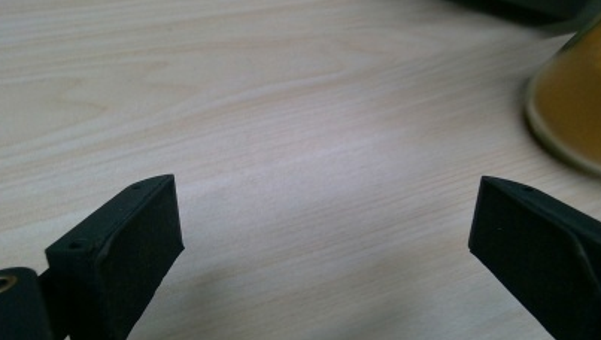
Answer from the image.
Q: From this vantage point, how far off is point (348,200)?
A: 17.8 centimeters, roughly.
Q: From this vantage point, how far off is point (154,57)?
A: 21.8 centimeters, roughly.
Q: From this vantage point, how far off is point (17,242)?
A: 14.9 centimeters, roughly.
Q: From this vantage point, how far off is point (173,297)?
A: 14.4 centimeters, roughly.
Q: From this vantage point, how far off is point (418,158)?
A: 19.6 centimeters, roughly.
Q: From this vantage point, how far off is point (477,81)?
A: 23.8 centimeters, roughly.
